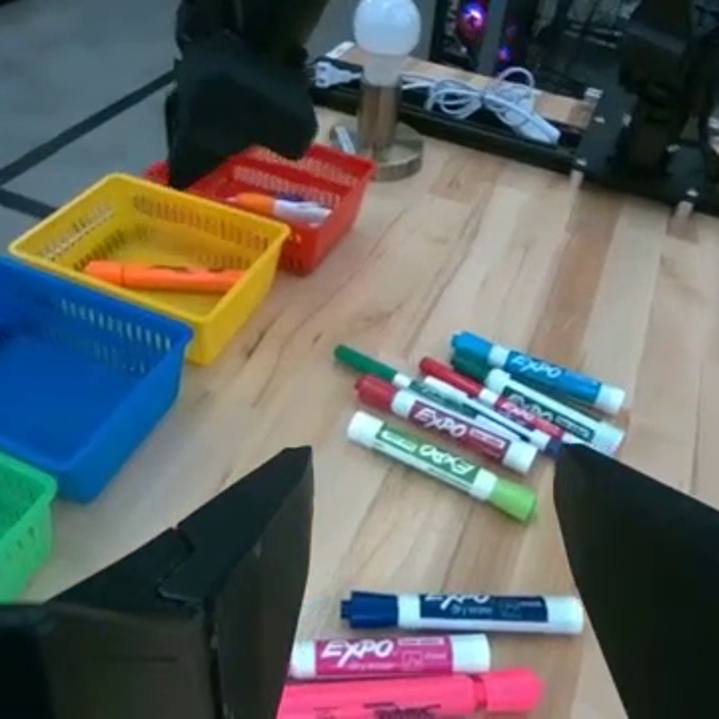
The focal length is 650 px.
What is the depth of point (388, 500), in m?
0.377
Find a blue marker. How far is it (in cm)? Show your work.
Pixel: (530, 370)
Opposite edges: (452, 340), (622, 404)
Size in pixels = √((622 - 452)² + (404 - 340)²) = 182 px
True size ≈ 12.1 cm
Depth = focal length · true size / size in pixels = 650 · 12.1 / 182 = 43.2 cm
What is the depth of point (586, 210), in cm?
61.4
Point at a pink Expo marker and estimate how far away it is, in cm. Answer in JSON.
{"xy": [384, 658], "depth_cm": 29.8}
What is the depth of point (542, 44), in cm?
252.5
